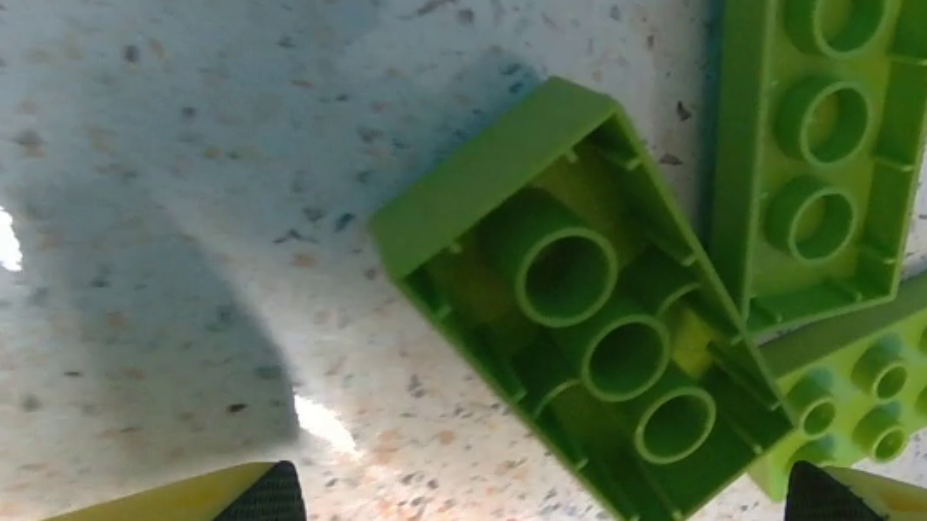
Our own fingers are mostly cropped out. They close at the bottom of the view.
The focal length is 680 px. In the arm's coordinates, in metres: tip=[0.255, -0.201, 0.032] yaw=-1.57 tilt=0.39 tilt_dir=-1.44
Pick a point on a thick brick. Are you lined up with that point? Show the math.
Thick brick: at (589, 315)
Spot straight below the gripper: (495, 408)
Offset right in the image ≈ 0.006 m
Offset up in the image ≈ 0.027 m
Image right, in the arm's axes = (cos(yaw), sin(yaw)) = (cos(-1.57), sin(-1.57)) = (0.001, -1.000)
Image up, in the arm's axes = (-sin(yaw), cos(yaw)) = (1.000, 0.001)
Move = offset right × image right + offset up × image up = 0.006 × (0.001, -1.000) + 0.027 × (1.000, 0.001) = (0.027, -0.006) m
New position = tip + move = (0.255, -0.201) + (0.027, -0.006) = (0.282, -0.207) m
Distance to move = √(0.027² + (-0.006)²) = 0.028 m
Lined up (within 0.02 m)? 0.028 ≥ 0.02, so no
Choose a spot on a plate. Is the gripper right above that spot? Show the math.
Plate: at (917, 366)
Spot straight below the gripper: (495, 408)
Offset right in the image ≈ 0.082 m
Offset up in the image ≈ -0.006 m, ignoring height (the point only appears above the landing spot because of the viewpoint)
Image right, in the arm's axes = (cos(yaw), sin(yaw)) = (cos(-1.57), sin(-1.57)) = (0.001, -1.000)
Image up, in the arm's axes = (-sin(yaw), cos(yaw)) = (1.000, 0.001)
Move = offset right × image right + offset up × image up = 0.082 × (0.001, -1.000) + (-0.006) × (1.000, 0.001) = (-0.006, -0.082) m
New position = tip + move = (0.255, -0.201) + (-0.006, -0.082) = (0.249, -0.283) m
Distance to move = √((-0.006)² + (-0.082)²) = 0.082 m
Lined up (within 0.02 m)? 0.082 ≥ 0.02, so no
